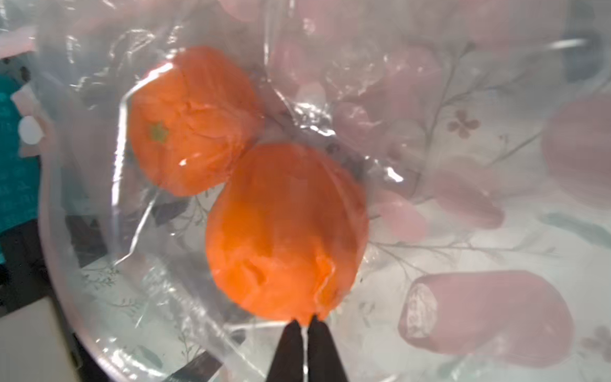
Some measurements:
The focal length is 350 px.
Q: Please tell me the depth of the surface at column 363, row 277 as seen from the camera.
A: 19.6 centimetres
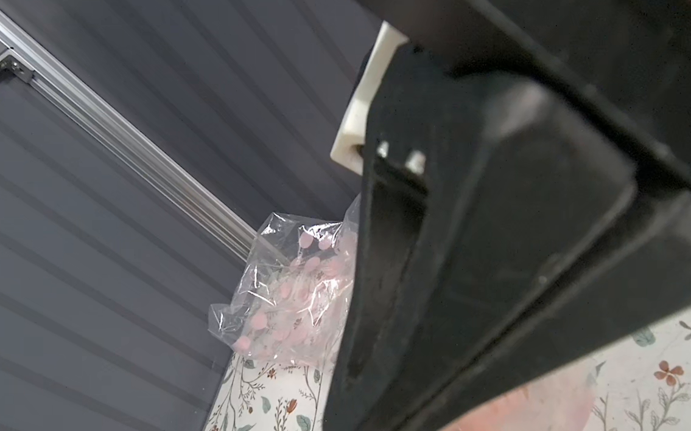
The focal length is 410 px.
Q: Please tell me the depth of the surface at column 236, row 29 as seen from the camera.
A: 48.8 centimetres
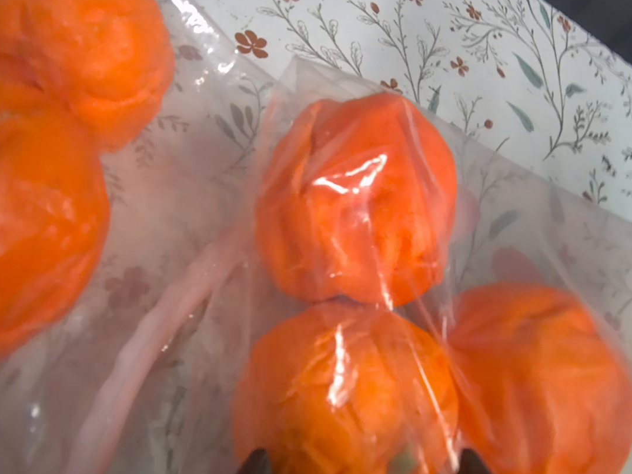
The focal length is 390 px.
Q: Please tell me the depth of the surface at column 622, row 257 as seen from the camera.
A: 23.8 centimetres
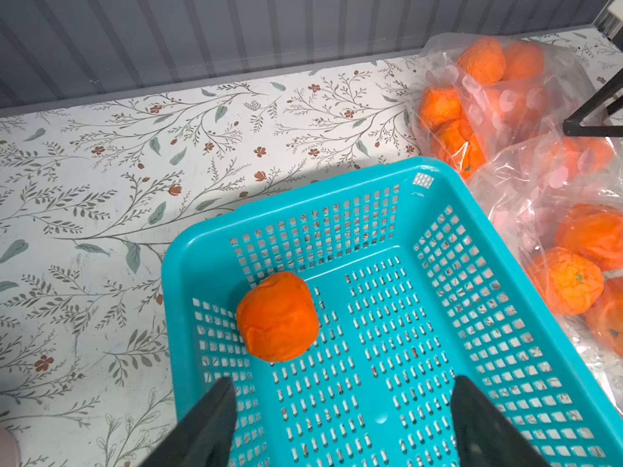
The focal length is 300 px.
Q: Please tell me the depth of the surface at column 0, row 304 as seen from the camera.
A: 34.5 centimetres
